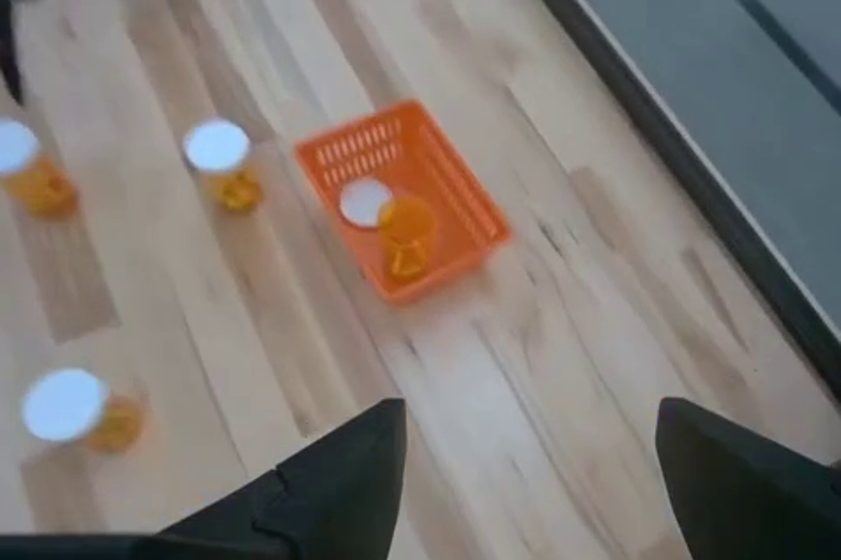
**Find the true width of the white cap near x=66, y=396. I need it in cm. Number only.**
4.7

